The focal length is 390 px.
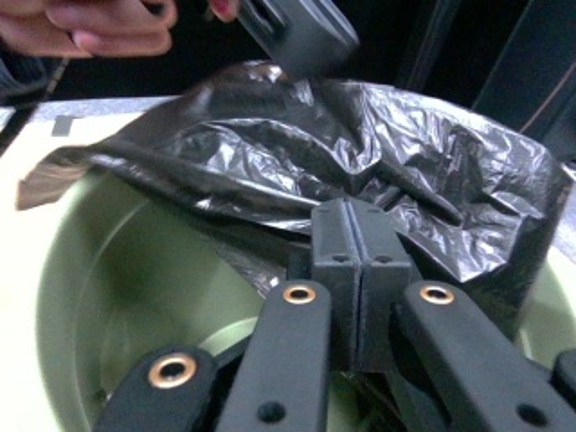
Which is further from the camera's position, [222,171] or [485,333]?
[222,171]

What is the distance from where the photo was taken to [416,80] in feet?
5.018

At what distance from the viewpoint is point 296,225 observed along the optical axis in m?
0.145

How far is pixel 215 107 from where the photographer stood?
182mm

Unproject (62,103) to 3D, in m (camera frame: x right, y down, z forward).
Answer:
(-0.737, -0.368, 1.305)

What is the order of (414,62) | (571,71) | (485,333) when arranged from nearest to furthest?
(485,333) < (571,71) < (414,62)

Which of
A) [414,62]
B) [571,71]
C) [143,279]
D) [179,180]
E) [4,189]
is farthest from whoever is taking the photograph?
[414,62]

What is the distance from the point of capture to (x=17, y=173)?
0.439 m

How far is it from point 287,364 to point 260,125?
0.434ft

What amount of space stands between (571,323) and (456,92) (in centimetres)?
160.8

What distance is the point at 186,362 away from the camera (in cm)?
5.9

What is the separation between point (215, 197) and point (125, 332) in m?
0.086

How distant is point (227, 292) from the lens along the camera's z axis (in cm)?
23.9

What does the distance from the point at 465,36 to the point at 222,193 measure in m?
1.586

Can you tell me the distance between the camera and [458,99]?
1.563m

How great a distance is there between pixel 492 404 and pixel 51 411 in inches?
3.54

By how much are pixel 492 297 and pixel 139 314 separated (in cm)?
16.3

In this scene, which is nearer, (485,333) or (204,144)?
(485,333)

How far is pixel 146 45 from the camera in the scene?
8.52 inches

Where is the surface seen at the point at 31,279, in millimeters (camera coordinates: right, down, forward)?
(-72, 18, 113)

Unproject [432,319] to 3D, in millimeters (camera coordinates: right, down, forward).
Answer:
(24, 17, 64)

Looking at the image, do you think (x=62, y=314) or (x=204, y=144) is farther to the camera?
(x=204, y=144)

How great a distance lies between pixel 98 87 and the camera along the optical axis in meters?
1.304
